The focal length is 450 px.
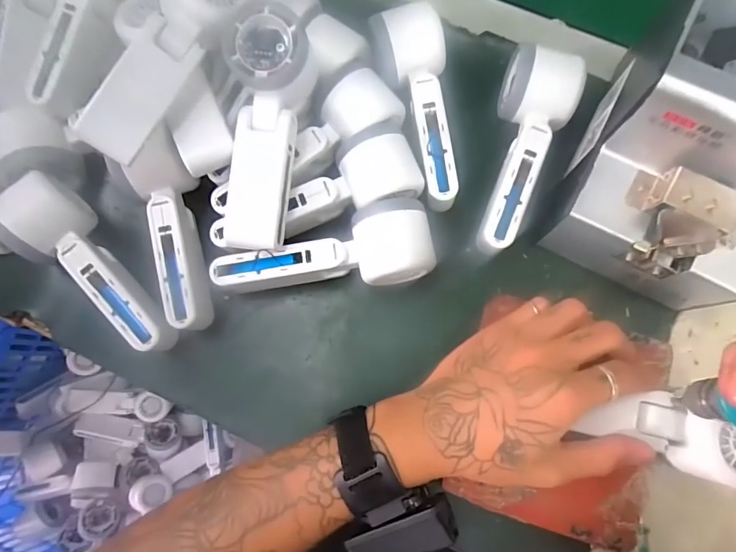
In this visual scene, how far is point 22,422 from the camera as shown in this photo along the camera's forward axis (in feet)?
2.489

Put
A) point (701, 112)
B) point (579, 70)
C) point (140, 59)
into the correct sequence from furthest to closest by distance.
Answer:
point (579, 70) → point (140, 59) → point (701, 112)

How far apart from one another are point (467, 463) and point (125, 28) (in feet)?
1.293

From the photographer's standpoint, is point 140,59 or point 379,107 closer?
point 140,59

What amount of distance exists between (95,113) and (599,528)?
418mm

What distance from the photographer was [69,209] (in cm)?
35.2

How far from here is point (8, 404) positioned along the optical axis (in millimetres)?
721

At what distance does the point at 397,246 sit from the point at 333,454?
154 mm

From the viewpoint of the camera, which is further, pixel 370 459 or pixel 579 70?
pixel 579 70

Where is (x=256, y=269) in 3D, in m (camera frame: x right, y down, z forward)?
(-0.082, -0.004, 0.340)

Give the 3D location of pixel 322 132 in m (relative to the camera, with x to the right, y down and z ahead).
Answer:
(-0.035, -0.111, 0.357)

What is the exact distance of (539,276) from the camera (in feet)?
1.210

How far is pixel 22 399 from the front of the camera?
0.751m

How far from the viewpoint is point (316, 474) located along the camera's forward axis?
0.277 metres

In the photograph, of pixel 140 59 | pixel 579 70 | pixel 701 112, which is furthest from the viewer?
pixel 579 70

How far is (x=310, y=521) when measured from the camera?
274mm

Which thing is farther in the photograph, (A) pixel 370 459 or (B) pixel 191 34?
(B) pixel 191 34

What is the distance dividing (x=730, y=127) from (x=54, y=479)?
90.1 cm

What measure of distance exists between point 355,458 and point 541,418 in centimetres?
11.1

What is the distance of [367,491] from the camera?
0.877 ft

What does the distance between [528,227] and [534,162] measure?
0.171ft

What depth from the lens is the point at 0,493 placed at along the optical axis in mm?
738

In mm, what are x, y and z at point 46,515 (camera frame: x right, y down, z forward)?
(-505, 378, 721)
